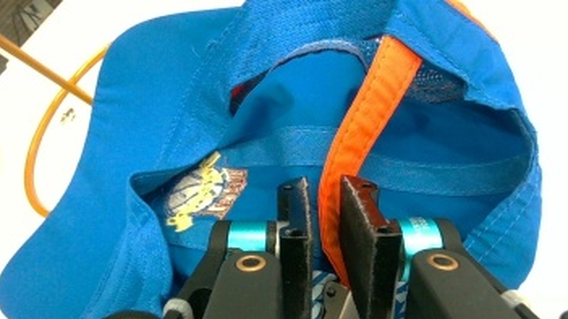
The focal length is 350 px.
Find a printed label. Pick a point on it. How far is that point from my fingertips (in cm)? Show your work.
Where the fingertips would meet: pixel (315, 214), depth ≈ 11.2 cm
Printed label: pixel (198, 195), depth ≈ 17.7 cm
Forward = object depth - fingertip depth = 17.7 - 11.2 = 6.5 cm
Right of the fingertips ≈ -5.4 cm
Down from the fingertips ≈ -0.6 cm
Total distance = √(forward² + right² + down²) = √(6.5² + (-5.4)² + (-0.6)²) = 8.5 cm
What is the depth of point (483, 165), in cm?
11.2
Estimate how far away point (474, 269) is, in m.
0.07
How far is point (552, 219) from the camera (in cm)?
11.4
